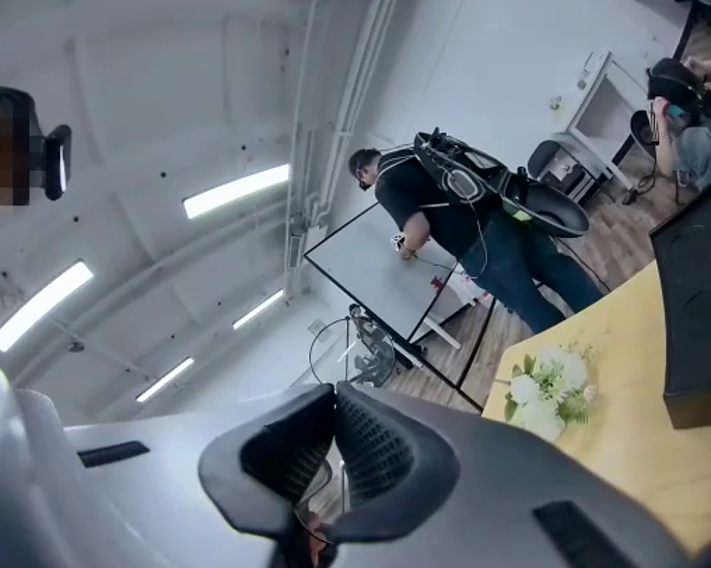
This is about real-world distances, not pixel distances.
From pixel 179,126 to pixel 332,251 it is 2.33m.
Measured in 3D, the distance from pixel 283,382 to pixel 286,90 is 5.56m.
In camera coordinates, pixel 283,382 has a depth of 4.48m.
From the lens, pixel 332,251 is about 1.61m away.
